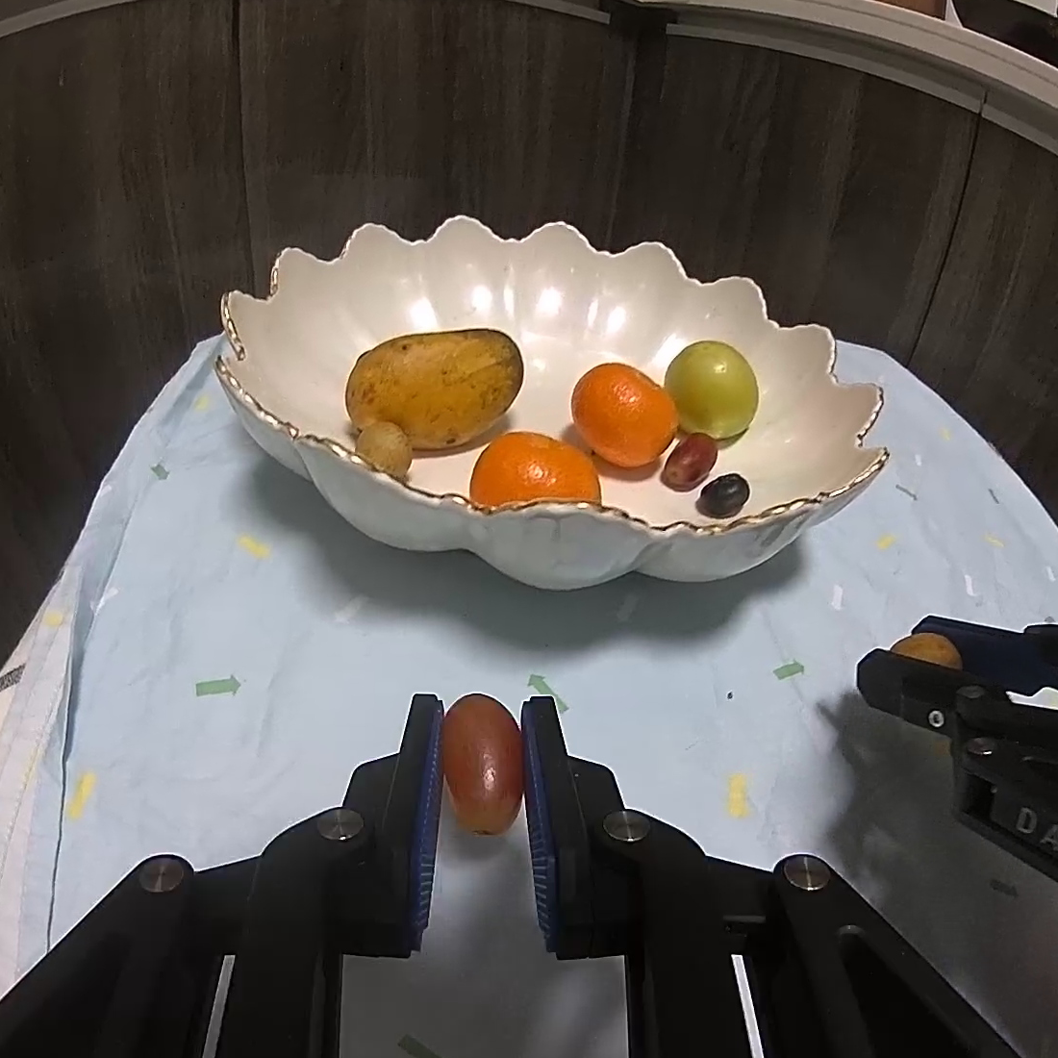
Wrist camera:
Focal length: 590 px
If the photo were rotated 90 degrees clockwise, which would be further right: the green fruit @ [713, 389] or the small red oval fruit @ [482, 764]? Return JSON.
Answer: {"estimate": "the green fruit"}
After a horizontal flip of the image, would the yellow-brown mango sit on the left side of the green fruit @ [713, 389]? Return JSON.
Answer: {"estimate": "no"}
If a sheet were pulled sideways across the picture so it covered the yellow-brown mango before the green fruit @ [713, 389], which side would it come from, left or right? Return JSON.
Answer: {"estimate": "left"}
In a depth map coloured red for near and blue for far, would the small red oval fruit @ [482, 764] be redder than the yellow-brown mango? Return JSON.
Answer: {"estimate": "yes"}
